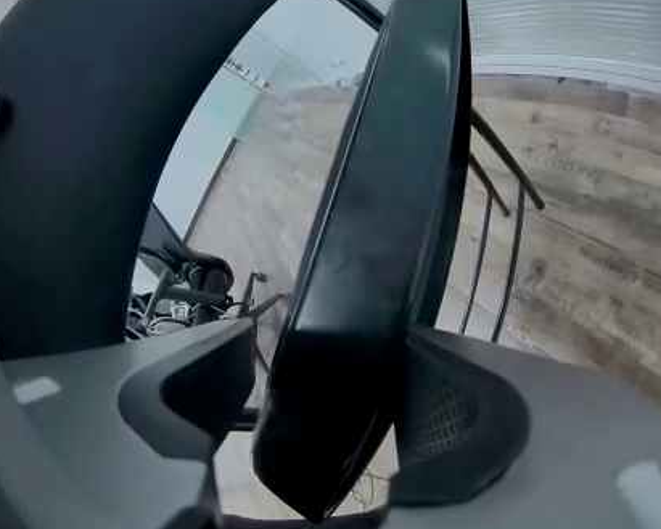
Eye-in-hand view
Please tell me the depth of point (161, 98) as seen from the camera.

12.2 cm

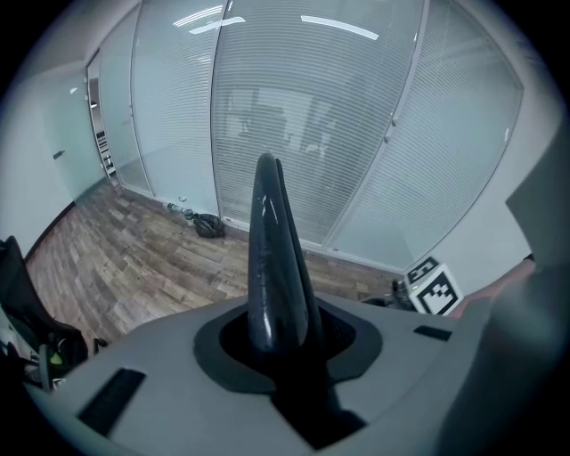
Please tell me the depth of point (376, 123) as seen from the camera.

57.1 cm

